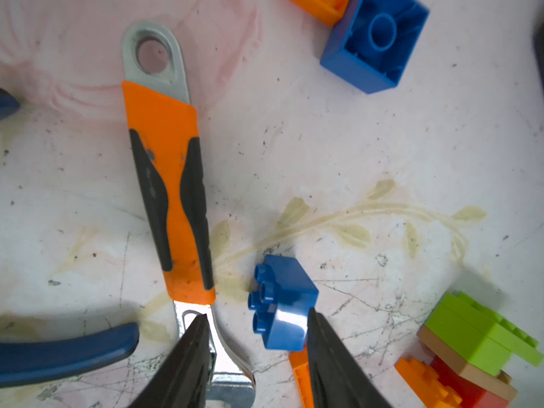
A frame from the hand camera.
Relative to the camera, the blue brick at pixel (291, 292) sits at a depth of 10.6 centimeters.
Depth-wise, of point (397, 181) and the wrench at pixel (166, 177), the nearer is the wrench at pixel (166, 177).
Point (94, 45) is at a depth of 8.9 centimeters.
